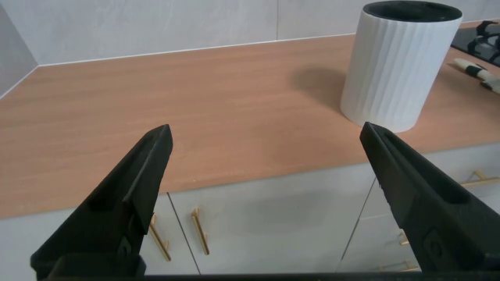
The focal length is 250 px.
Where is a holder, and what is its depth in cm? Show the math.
Location: (399, 66)
Opposite edges: (352, 53), (437, 72)
Size in the image = sqrt((437 - 352)^2 + (72 - 53)^2) = 87 px
Actual size ≈ 13.7 cm
Distance from the camera = focal length * actual size / size in the image = 250 * 13.7 / 87 = 39.4 cm
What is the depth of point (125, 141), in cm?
47.4
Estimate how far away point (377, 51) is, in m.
0.403
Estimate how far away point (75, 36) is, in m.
0.756
